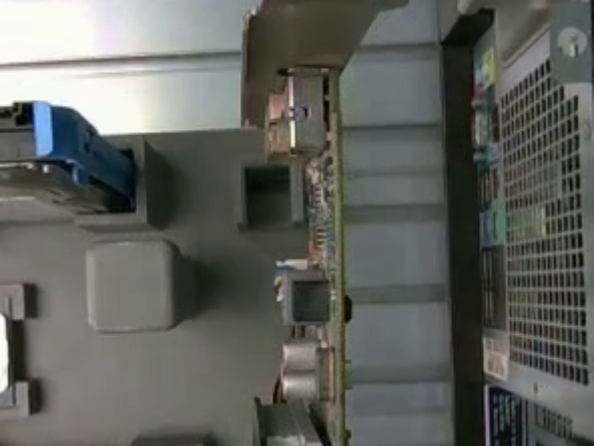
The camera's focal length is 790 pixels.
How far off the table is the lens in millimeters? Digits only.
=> 387
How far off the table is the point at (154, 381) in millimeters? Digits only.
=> 0
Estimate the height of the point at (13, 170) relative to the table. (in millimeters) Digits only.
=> 148
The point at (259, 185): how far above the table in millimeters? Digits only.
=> 30
